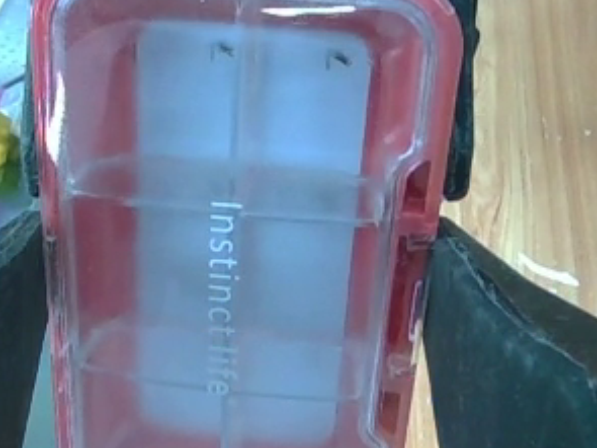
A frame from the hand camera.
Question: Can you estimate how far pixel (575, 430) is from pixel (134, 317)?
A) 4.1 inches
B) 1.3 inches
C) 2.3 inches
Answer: A) 4.1 inches

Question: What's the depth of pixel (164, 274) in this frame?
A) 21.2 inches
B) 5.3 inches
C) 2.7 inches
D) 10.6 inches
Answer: B) 5.3 inches

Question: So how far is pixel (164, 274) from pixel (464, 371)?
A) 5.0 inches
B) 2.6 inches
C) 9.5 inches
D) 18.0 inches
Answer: B) 2.6 inches

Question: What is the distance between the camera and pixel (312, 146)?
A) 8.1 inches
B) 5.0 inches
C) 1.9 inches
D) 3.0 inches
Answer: B) 5.0 inches

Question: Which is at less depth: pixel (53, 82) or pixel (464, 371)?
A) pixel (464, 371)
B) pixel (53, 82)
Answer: A) pixel (464, 371)

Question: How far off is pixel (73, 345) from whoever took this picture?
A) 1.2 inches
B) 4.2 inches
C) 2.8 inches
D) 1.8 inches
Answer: B) 4.2 inches

